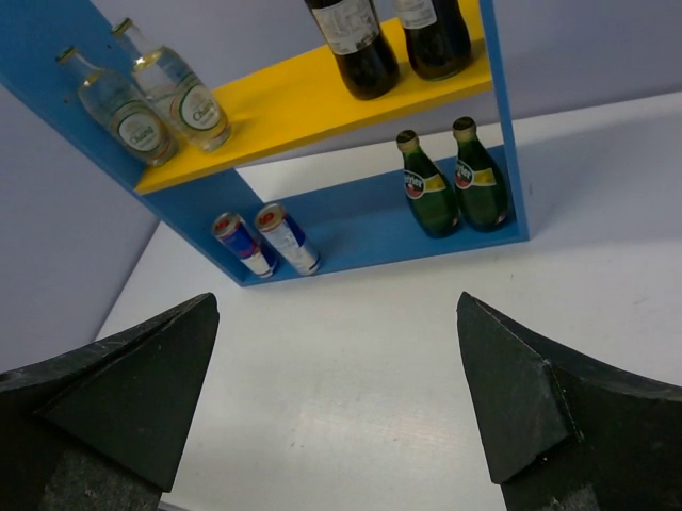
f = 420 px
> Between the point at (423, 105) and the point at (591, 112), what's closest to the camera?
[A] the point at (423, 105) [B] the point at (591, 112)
A
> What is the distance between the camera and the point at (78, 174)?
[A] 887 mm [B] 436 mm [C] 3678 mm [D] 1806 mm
A
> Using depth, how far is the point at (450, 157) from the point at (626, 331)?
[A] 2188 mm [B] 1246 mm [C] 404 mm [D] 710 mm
C
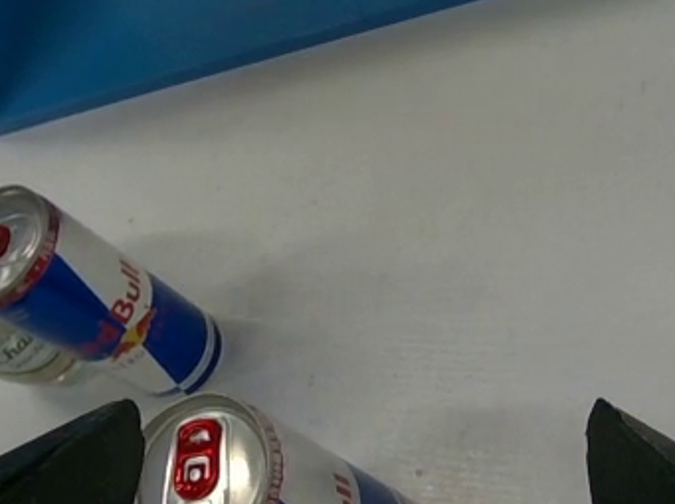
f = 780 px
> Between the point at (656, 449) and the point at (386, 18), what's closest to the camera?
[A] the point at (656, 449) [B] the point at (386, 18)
A
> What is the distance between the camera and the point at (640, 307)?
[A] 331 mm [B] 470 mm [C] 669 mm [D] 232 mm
A
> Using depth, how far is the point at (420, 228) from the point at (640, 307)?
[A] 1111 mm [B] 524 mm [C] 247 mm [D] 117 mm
D
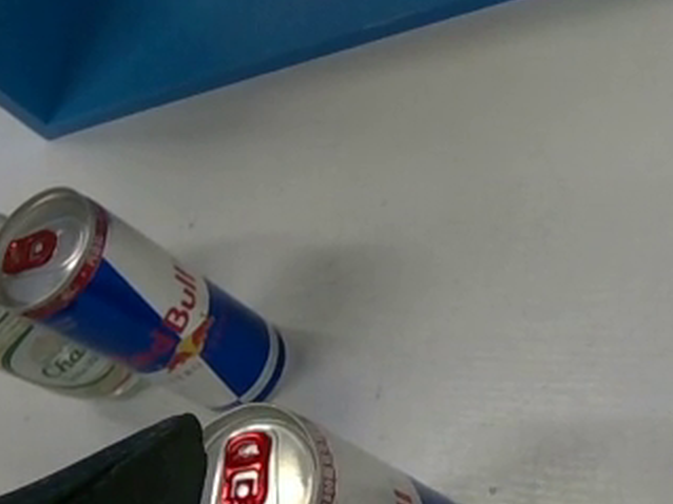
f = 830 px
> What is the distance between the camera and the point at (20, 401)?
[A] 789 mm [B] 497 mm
B
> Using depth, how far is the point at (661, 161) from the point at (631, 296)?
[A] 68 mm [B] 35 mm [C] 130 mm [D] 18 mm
A
